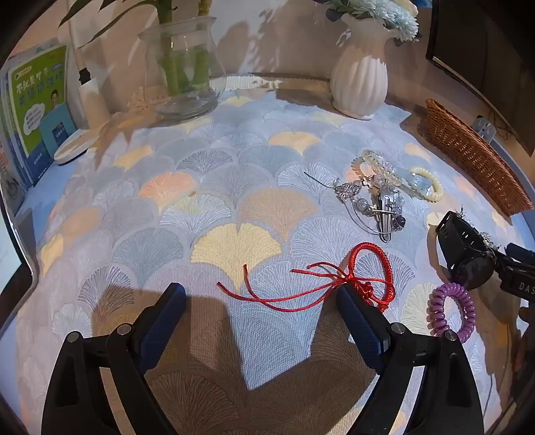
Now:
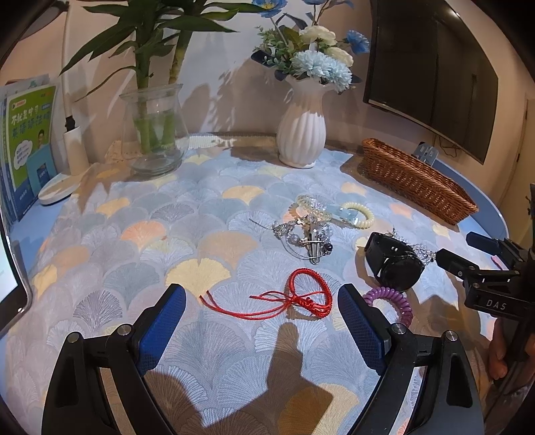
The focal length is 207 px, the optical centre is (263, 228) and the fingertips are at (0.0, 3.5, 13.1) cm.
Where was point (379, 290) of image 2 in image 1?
[451, 287]
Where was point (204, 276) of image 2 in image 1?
[245, 250]
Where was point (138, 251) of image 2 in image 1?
[158, 213]
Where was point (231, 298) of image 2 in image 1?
[281, 285]
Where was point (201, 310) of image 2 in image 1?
[239, 302]
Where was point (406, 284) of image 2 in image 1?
[475, 283]
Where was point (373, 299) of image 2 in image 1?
[445, 297]
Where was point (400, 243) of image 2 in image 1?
[472, 230]
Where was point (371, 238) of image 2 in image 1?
[446, 217]
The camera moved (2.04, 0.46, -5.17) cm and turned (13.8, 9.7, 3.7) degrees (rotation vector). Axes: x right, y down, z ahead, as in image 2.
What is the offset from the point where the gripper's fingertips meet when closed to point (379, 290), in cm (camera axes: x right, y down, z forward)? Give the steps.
In image 1: (451, 287)
Lens distortion: too large to triangulate
Depth ≈ 16.7 cm
Right of the camera ≈ 11.0 cm
Down from the camera ≈ 5.8 cm
From the fingertips = (right, down, depth) − fingertips = (11.0, 5.8, 16.7) − (0.0, 3.5, 13.1) = (11.0, 2.3, 3.6) cm
Between the fingers? no
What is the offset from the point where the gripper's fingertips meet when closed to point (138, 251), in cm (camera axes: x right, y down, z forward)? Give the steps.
In image 1: (158, 213)
Lens distortion: too large to triangulate
Depth ≈ 18.6 cm
Right of the camera ≈ -13.0 cm
Down from the camera ≈ 2.4 cm
From the fingertips = (right, down, depth) − fingertips = (-13.0, 2.4, 18.6) − (0.0, 3.5, 13.1) = (-13.0, -1.1, 5.5) cm
Between the fingers? no
